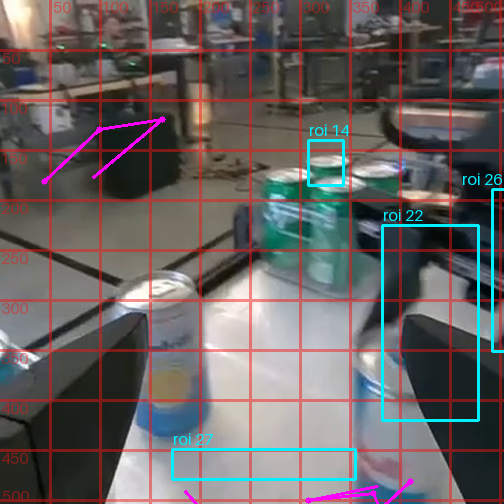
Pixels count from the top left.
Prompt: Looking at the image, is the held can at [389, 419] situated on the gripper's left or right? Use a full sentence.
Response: Aligning the TCP with the held can at [389, 419] requires a shift to the right.

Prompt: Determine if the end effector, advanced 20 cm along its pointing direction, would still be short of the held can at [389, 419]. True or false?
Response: False.

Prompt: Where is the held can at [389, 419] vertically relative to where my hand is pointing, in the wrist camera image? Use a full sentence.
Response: Looking through the wrist camera, the vertical separation between the gripper's forward line and the held can at [389, 419] is 9.6 cm down.

